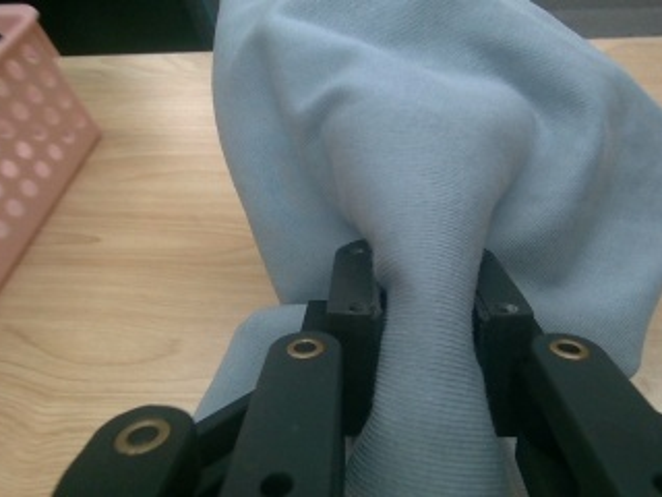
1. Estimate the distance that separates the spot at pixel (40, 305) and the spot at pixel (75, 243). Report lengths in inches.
approx. 1.6 inches
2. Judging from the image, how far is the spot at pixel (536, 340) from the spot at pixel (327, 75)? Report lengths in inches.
approx. 2.8 inches
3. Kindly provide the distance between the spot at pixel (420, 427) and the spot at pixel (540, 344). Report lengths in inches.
approx. 0.9 inches
